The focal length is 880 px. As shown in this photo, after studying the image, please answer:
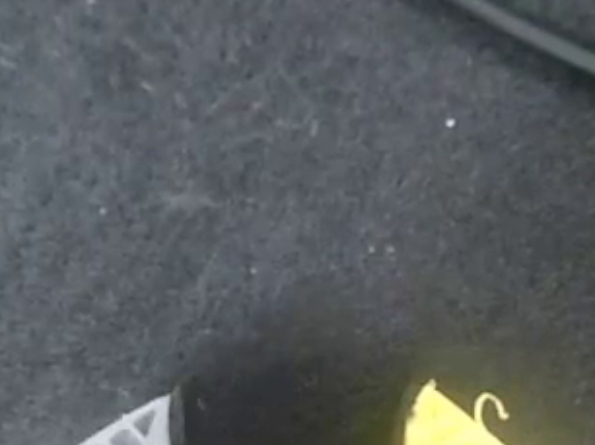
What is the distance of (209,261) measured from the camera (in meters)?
0.116

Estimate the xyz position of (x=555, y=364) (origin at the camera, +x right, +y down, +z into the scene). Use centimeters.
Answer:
(3.6, 2.0, 12.4)

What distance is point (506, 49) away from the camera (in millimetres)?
113

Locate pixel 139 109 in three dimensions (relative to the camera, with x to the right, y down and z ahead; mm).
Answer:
(-20, -14, 110)

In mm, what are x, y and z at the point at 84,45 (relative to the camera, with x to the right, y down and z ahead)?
(-26, -21, 108)

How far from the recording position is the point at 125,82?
4.31 inches

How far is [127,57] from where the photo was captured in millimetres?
109

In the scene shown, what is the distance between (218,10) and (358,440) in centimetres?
6.1

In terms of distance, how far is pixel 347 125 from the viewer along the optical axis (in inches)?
4.46

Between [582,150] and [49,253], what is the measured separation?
0.230 ft

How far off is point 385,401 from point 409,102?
41 millimetres

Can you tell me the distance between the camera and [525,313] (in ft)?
0.400

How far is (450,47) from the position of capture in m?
0.112

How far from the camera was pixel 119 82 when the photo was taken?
4.31 inches

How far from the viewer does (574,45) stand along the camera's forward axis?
0.373 ft

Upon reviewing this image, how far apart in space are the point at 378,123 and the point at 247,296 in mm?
28

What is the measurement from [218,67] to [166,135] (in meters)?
0.011

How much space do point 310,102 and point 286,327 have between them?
0.030m
